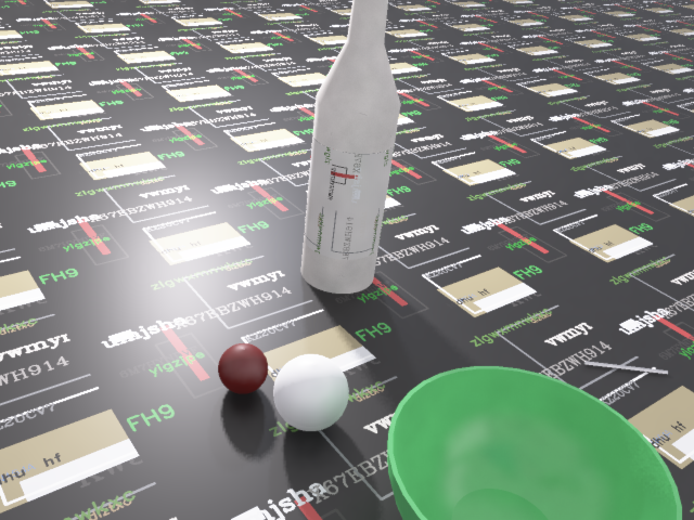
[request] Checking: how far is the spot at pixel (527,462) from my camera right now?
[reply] 0.499 m.
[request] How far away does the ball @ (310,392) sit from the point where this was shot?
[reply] 0.488 m.
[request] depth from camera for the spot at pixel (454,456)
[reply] 0.495 m.
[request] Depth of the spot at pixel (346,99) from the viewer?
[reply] 0.584 m.
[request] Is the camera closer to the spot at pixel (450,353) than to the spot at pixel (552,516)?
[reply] No.
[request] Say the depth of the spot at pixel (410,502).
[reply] 0.386 m.
